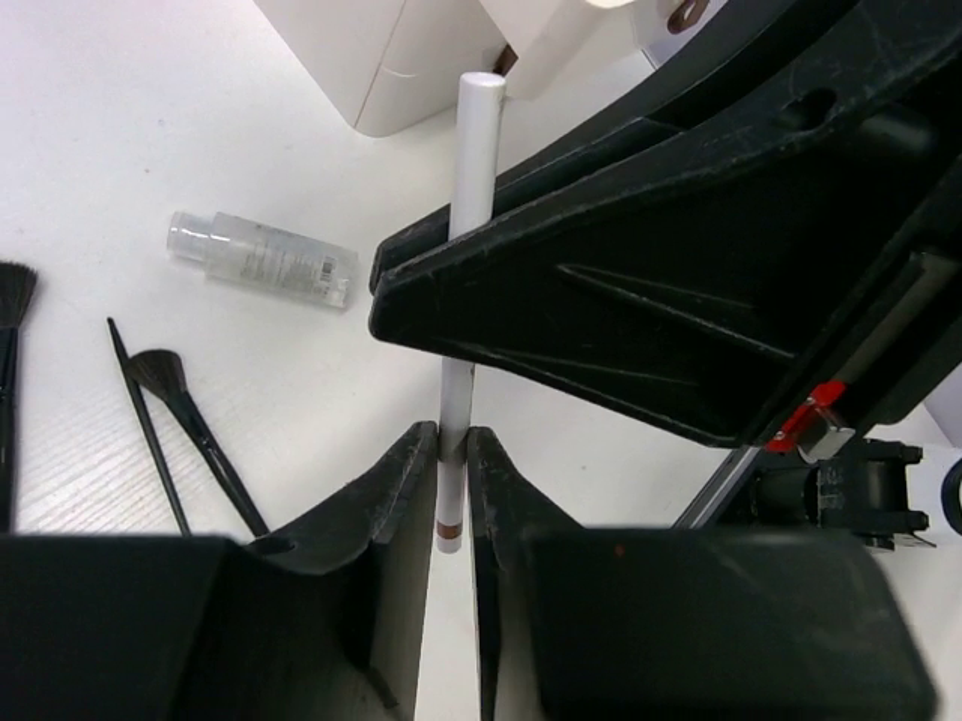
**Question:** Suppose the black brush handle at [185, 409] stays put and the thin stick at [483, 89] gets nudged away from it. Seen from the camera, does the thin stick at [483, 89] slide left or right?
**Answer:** Right.

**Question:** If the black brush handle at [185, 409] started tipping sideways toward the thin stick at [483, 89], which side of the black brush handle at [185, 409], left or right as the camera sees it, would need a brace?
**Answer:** Right.

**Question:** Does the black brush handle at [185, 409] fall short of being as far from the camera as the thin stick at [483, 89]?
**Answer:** No.

